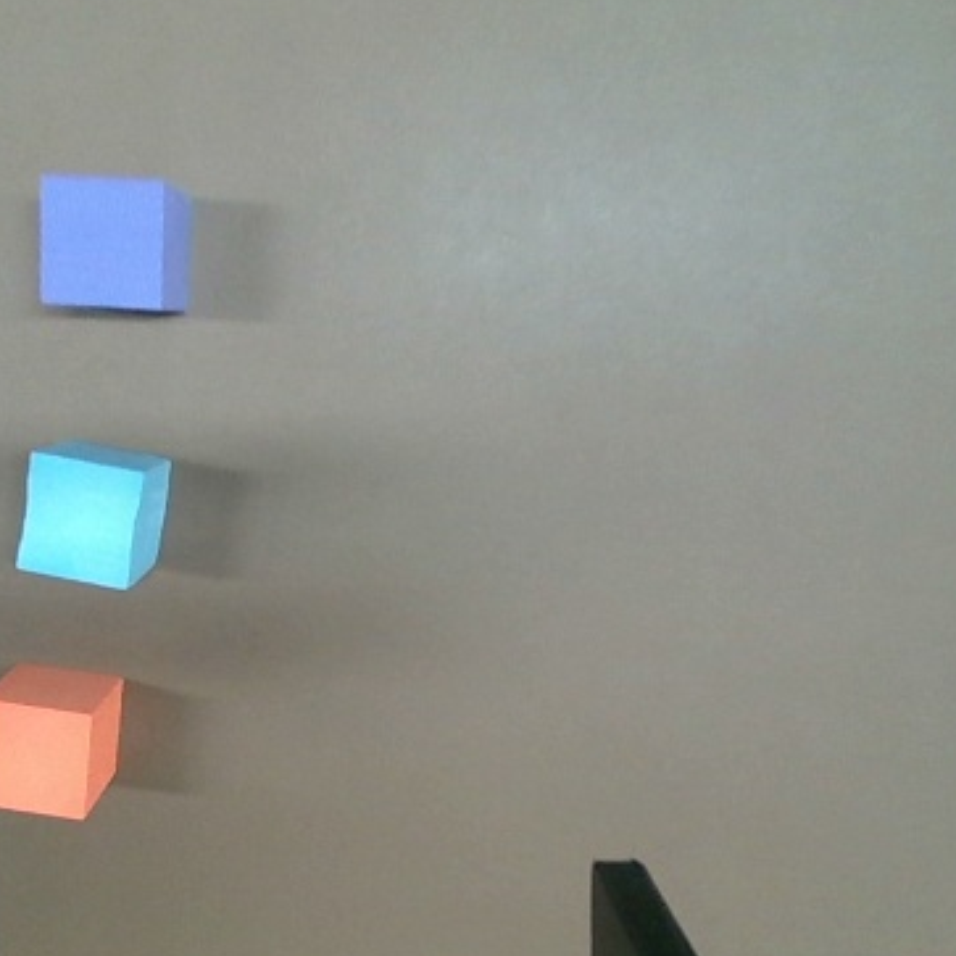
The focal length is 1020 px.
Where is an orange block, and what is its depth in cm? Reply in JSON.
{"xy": [46, 743], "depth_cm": 53.4}
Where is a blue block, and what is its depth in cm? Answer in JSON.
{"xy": [93, 530], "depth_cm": 50.5}
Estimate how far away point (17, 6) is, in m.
0.524
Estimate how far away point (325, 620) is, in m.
0.576
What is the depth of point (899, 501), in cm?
54.5
